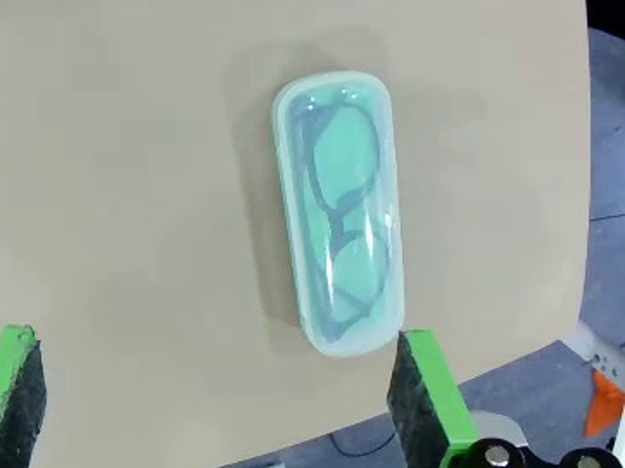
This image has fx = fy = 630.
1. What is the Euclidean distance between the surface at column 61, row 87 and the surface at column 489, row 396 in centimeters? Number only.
168
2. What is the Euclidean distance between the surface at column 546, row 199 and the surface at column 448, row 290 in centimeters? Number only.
9
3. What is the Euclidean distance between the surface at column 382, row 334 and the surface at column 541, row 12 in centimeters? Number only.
22
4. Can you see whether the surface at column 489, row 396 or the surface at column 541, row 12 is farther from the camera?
surface at column 489, row 396
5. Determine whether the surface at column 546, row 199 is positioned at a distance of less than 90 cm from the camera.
Yes.
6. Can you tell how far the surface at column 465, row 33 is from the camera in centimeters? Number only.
34
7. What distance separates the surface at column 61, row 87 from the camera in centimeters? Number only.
28
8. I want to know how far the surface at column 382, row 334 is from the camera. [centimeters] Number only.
37
